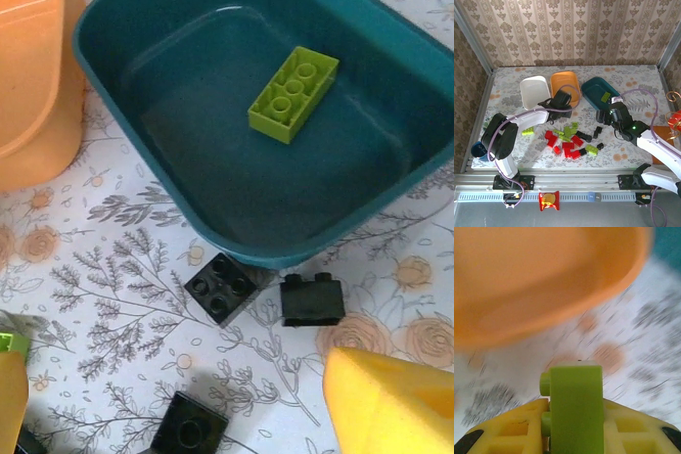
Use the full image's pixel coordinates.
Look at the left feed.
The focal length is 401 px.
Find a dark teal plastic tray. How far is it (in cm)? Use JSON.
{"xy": [188, 127], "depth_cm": 30.4}
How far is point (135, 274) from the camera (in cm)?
27.2
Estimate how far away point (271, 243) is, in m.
0.25
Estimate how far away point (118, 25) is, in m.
0.31
